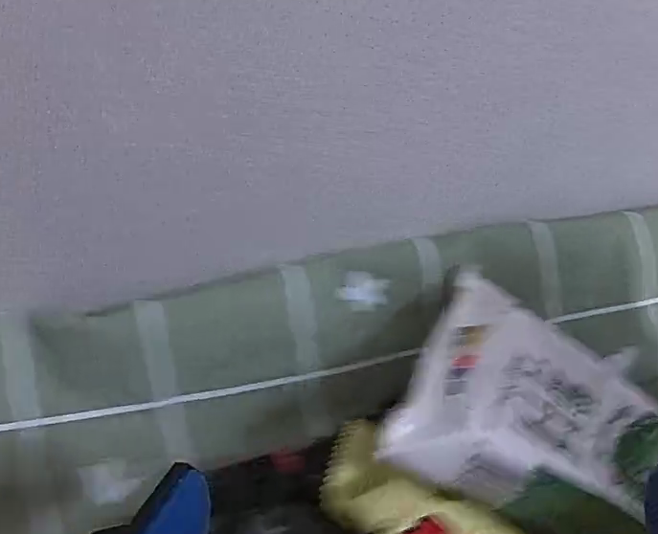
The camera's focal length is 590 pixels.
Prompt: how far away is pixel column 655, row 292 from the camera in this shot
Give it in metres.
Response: 0.222 m.

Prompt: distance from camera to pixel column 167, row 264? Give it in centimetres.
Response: 17.9 cm.

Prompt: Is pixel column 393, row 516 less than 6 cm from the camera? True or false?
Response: False.

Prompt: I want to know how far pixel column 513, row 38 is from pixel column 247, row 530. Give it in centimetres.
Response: 16.7 cm.

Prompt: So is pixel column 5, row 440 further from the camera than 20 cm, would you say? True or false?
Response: False.

